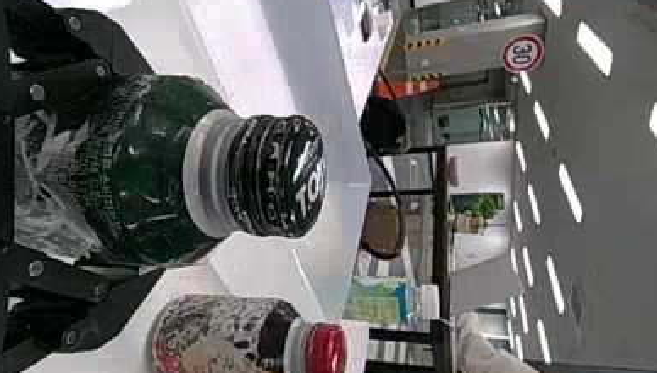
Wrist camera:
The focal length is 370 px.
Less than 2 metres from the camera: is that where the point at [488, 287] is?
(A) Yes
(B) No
A
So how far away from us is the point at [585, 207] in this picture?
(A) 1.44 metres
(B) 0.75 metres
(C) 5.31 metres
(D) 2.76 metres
C
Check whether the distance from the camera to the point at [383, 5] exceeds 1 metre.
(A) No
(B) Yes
B
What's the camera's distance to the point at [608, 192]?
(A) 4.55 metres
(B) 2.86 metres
A
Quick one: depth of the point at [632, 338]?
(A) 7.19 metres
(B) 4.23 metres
B
